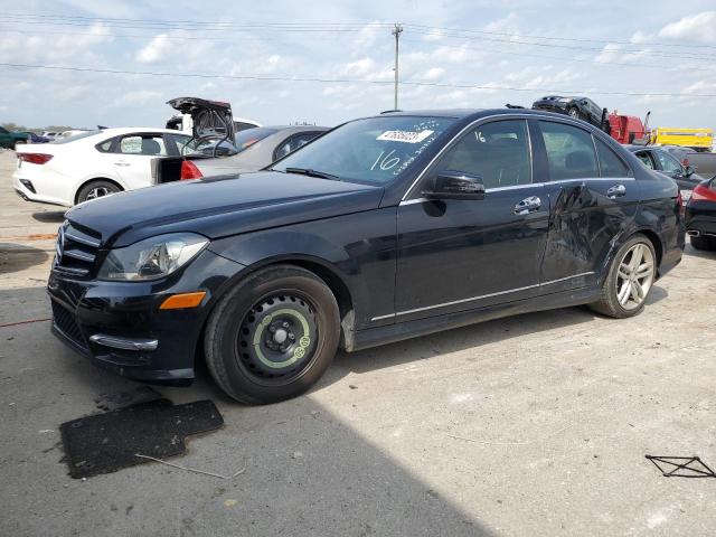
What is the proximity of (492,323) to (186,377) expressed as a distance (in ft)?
8.91

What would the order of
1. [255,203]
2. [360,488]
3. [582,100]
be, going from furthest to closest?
1. [582,100]
2. [255,203]
3. [360,488]

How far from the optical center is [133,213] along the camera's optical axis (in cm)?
318

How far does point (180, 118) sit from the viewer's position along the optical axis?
1255 centimetres

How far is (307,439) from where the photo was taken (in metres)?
2.93

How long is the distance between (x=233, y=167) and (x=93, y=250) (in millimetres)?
3421

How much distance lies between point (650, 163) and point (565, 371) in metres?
8.42

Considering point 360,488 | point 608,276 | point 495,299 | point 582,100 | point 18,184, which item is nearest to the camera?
point 360,488

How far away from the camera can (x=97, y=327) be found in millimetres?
2945

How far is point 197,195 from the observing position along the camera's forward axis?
11.3 ft

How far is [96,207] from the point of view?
346 centimetres

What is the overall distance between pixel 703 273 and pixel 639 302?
2597mm

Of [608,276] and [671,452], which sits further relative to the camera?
[608,276]

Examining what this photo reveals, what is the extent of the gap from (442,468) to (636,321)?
310cm

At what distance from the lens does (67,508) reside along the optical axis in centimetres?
233

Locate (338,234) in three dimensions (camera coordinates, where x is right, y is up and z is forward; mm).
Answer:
(-109, 191, 3297)

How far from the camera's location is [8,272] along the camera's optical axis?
5961mm

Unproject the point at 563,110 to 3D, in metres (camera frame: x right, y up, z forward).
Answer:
(5.54, 4.27, 15.91)

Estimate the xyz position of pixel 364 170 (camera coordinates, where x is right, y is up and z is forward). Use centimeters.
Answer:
(4, 64, 386)

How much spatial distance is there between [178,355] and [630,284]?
3.83 m

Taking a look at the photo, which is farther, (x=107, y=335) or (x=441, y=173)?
(x=441, y=173)

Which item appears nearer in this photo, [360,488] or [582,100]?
[360,488]

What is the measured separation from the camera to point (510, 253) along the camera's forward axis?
4012 millimetres
